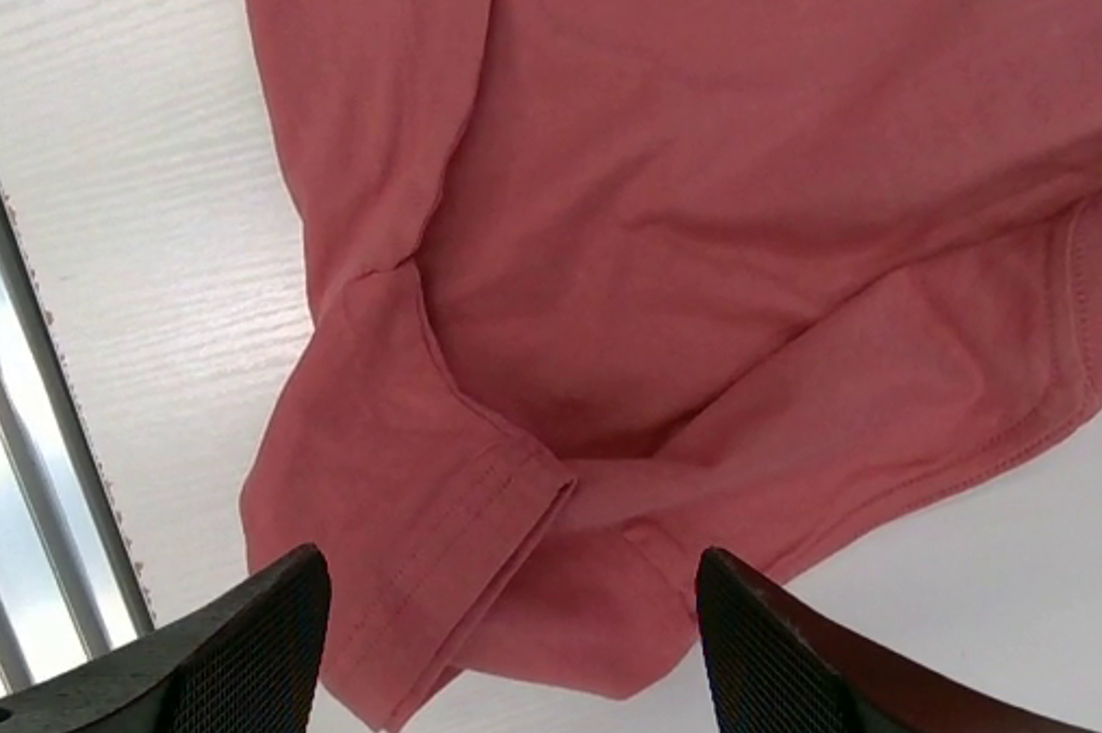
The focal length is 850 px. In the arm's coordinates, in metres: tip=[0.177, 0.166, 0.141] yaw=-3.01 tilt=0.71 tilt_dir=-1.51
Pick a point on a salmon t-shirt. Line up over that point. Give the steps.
Salmon t-shirt: at (740, 248)
Where the gripper would land: (492, 471)
Offset right in the picture ≈ 0.076 m
Offset up in the picture ≈ 0.066 m
Picture right, in the arm's axes = (cos(yaw), sin(yaw)) = (cos(-3.01), sin(-3.01)) = (-0.991, -0.131)
Picture up, in the arm's axes = (-sin(yaw), cos(yaw)) = (0.131, -0.991)
Move = offset right * picture right + offset up * picture up = 0.076 * (-0.991, -0.131) + 0.066 * (0.131, -0.991) = (-0.067, -0.075) m
Goal = tip + move = (0.177, 0.166) + (-0.067, -0.075) = (0.110, 0.091) m
Length of the move = sqrt((-0.067)^2 + (-0.075)^2) = 0.101 m
Lined up to begin with (within 0.02 m)? 0.101 >= 0.02, so no
